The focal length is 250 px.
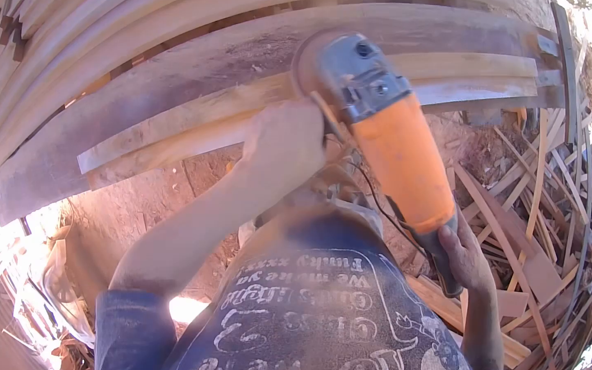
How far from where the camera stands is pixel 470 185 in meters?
1.263

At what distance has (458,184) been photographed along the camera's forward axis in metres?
1.311

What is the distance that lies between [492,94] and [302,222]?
0.448m

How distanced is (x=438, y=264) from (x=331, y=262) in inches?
6.53

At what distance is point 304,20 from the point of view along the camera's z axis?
376 millimetres

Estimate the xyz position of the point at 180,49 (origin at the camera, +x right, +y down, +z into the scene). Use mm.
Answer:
(-217, -253, 385)

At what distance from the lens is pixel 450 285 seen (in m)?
0.325

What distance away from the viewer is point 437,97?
0.370 metres

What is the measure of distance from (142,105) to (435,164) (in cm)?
50.0

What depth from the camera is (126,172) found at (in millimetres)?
411

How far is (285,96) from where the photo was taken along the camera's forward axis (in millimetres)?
367

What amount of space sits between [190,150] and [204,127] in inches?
1.78

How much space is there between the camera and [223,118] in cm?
37.7

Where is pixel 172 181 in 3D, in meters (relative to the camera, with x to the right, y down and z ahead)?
(-0.702, -0.023, 1.315)

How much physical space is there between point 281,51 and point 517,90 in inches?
19.68

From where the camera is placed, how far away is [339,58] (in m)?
0.257

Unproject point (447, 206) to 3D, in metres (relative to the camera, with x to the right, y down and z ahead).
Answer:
(0.188, 0.026, 0.272)
